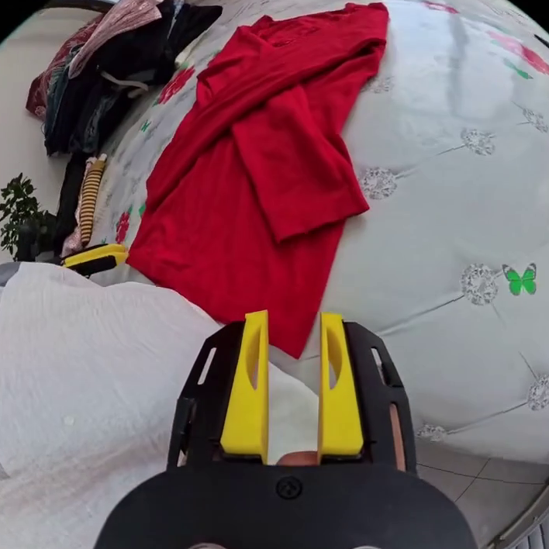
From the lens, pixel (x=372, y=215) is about 252 millimeters away.
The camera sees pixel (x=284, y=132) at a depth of 320 millimeters.
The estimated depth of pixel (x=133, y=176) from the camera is 628 millimeters.
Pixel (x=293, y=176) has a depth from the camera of 301 millimeters.
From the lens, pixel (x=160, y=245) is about 452 millimeters away.
